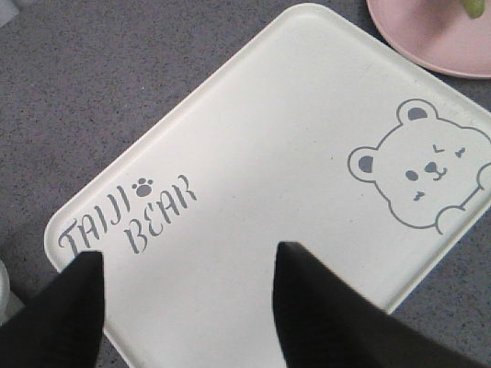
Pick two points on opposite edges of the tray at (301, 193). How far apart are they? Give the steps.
Physical size ≈ 37.3 cm
Edge pixels: (121, 353), (434, 77)
Apparent size = √((434 - 121)² + (353 - 77)²) = 417 px
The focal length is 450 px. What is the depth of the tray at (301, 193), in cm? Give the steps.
Depth = focal length × physical size / apparent size = 450 × 37.3 / 417 = 40.3 cm
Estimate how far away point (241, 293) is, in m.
0.389
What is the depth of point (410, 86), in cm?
43.5
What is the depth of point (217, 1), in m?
0.523
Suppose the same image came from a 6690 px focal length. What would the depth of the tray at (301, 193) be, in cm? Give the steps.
Depth = focal length × physical size / apparent size = 6690 × 37.3 / 417 = 598.4 cm
